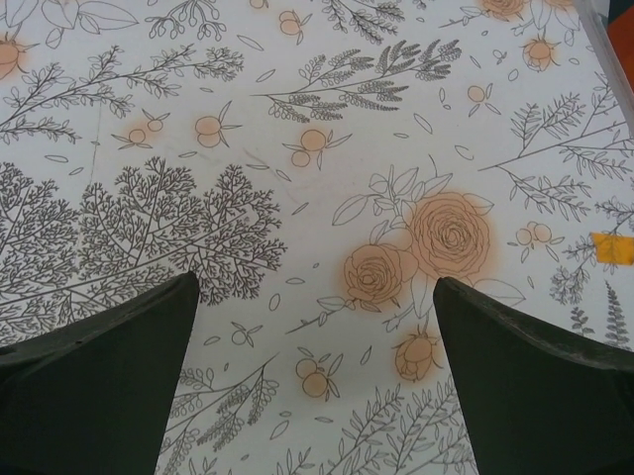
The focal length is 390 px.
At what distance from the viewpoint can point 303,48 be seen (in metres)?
0.187

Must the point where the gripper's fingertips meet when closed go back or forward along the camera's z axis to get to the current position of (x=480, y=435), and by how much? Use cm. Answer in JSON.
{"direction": "back", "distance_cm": 4.2}

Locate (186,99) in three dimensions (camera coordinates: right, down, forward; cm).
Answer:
(-5.9, -6.1, 17.4)

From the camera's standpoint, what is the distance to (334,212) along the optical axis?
0.174 m

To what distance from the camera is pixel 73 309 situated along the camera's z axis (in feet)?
0.494

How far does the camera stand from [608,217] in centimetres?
19.5

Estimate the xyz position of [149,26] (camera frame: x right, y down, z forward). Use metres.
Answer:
(-0.078, -0.097, 0.178)

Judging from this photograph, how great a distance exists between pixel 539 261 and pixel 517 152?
5.5 centimetres

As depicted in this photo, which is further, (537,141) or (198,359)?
(537,141)

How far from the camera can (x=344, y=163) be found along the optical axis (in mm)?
179

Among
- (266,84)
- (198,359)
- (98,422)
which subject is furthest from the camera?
(266,84)

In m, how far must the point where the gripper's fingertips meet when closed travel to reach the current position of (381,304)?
0.037

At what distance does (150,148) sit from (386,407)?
14.9 centimetres

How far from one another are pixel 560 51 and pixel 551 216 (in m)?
0.095

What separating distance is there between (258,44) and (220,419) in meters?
0.167

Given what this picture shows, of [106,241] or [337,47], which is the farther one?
[337,47]

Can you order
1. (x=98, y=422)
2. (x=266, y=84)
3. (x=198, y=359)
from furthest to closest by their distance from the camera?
1. (x=266, y=84)
2. (x=198, y=359)
3. (x=98, y=422)

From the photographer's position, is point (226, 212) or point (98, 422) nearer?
point (98, 422)

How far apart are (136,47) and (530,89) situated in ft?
0.644

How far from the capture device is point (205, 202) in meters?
0.166

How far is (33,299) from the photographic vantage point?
149mm

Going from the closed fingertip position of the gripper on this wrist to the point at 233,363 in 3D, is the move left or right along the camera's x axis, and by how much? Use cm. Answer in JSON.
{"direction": "left", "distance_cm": 3.3}

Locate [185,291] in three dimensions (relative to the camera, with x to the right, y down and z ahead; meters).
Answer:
(-0.047, 0.020, 0.137)

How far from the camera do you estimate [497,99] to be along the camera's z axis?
0.652ft

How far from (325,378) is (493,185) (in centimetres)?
12.1

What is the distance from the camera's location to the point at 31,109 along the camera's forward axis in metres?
0.163

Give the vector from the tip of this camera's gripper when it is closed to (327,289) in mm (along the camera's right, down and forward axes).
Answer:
(5, 4, 17)
